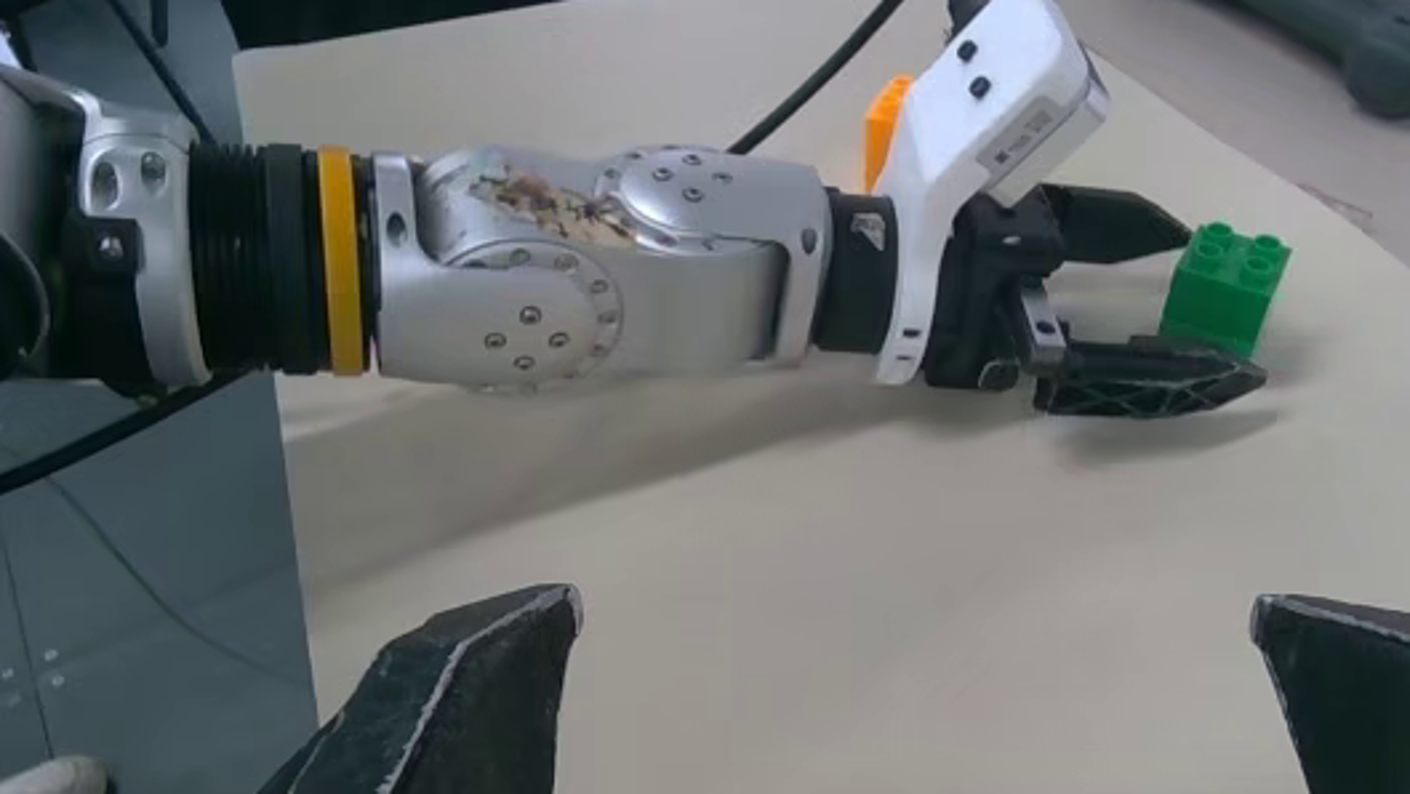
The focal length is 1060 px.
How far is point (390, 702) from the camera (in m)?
0.070
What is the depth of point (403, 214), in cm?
25.7
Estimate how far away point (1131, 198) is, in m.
0.349
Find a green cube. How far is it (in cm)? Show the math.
Pixel: (1224, 283)
Edge pixels: (1173, 272), (1270, 302)
Size in pixels = sqrt((1270 - 1173)^2 + (302 - 272)^2) = 102 px
Actual size: about 3.0 cm
Depth = focal length * actual size / size in pixels = 1060 * 3.0 / 102 = 31.2 cm
